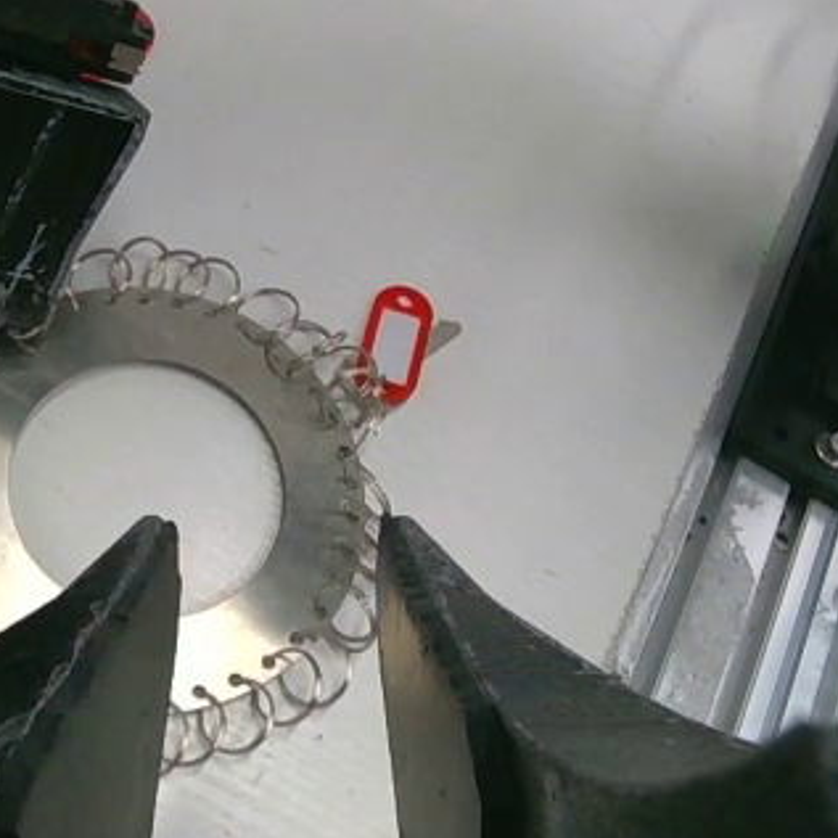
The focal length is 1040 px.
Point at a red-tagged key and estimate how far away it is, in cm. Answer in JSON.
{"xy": [400, 321], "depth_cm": 37.2}
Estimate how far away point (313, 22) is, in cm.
42.6
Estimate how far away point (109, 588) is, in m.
0.111
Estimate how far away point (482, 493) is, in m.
0.351
